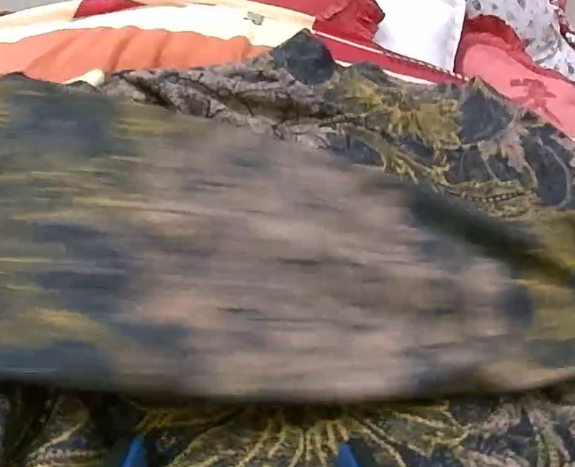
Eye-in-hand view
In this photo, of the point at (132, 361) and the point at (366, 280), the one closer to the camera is the point at (132, 361).
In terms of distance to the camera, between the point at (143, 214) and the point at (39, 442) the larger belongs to the point at (143, 214).
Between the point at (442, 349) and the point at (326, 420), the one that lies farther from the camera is the point at (442, 349).
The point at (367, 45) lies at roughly 19 in from the camera.
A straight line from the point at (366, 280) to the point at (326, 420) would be 2 in long.
